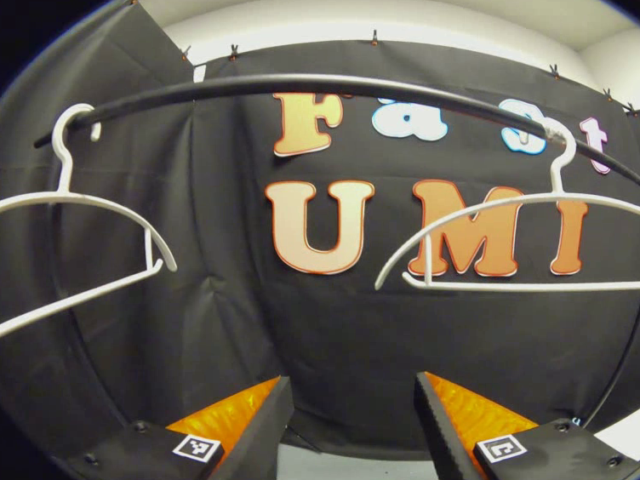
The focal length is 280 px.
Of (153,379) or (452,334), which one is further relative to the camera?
(452,334)

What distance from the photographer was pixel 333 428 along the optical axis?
830 mm

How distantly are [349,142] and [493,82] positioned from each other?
598mm

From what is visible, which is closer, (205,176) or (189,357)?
(189,357)

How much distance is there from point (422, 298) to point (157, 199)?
86.5 centimetres

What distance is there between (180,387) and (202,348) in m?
0.169

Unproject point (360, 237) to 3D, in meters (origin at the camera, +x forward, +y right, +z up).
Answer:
(0.764, 0.114, 0.007)

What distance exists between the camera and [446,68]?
0.689 meters

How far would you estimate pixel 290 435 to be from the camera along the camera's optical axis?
2.885 ft

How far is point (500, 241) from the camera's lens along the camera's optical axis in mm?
666

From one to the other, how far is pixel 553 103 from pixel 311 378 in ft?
4.819

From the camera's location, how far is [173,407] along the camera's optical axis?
569mm

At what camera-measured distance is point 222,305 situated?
858mm

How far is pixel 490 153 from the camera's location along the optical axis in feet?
2.175

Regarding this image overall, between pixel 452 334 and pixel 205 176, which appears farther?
pixel 205 176

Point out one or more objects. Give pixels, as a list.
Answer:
- black rail (322,88)

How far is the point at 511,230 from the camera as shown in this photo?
0.656 metres

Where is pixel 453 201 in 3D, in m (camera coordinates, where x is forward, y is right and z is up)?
(0.695, 0.371, 0.131)
